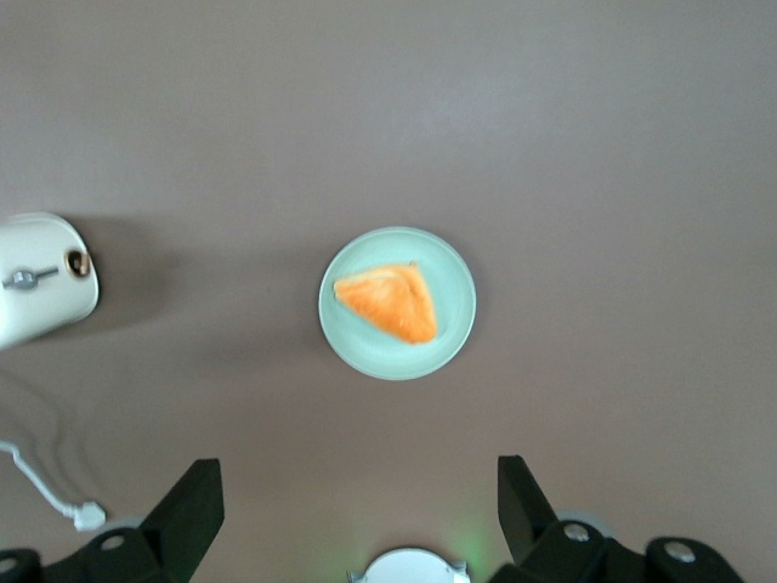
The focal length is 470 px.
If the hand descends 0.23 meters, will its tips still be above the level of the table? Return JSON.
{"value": true}
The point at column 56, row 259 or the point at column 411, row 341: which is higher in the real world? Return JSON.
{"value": "point at column 56, row 259"}
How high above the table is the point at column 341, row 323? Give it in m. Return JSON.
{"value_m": 0.017}
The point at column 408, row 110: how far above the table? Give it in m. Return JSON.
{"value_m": 0.000}
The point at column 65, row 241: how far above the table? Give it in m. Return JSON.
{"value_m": 0.038}
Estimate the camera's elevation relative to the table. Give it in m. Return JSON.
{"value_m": 0.597}
